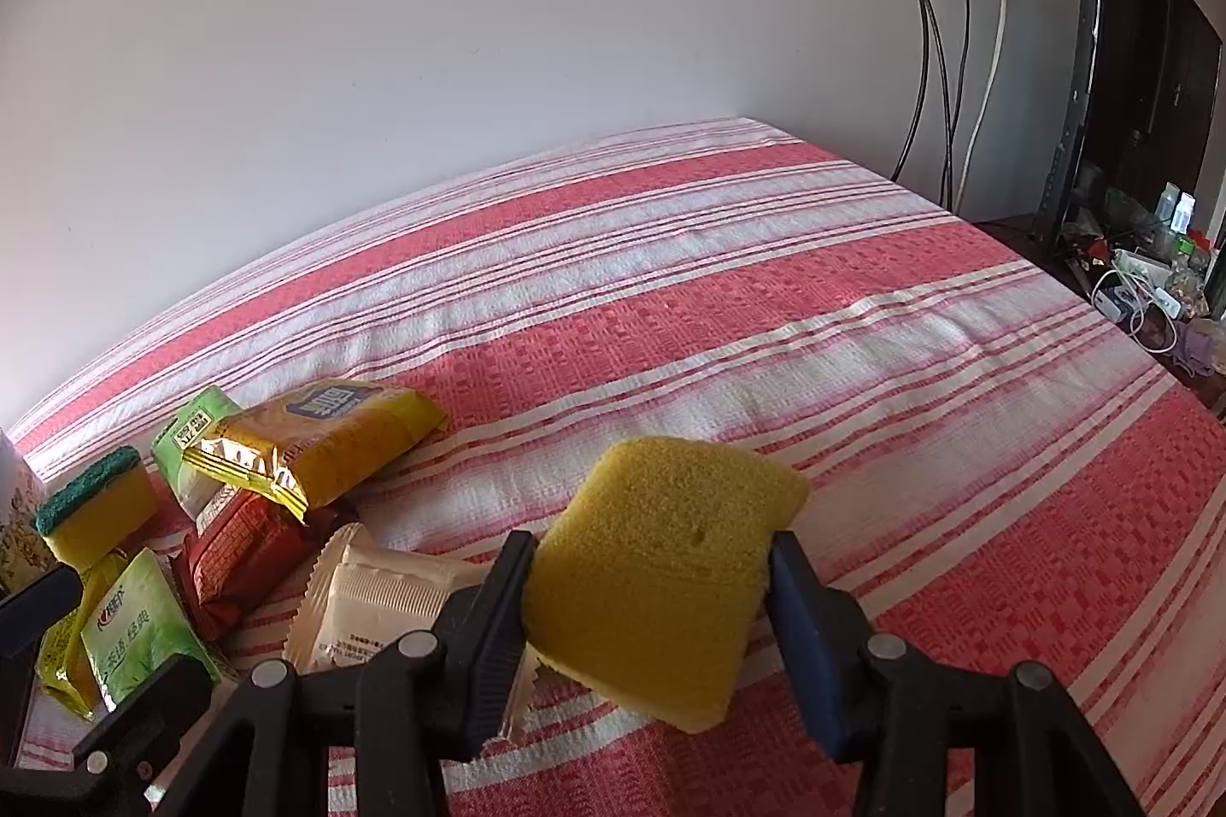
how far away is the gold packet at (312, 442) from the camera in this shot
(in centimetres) 12.4 cm.
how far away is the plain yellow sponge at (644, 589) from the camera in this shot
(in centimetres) 9.9 cm.
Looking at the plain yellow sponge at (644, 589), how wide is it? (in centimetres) 4.6 cm.
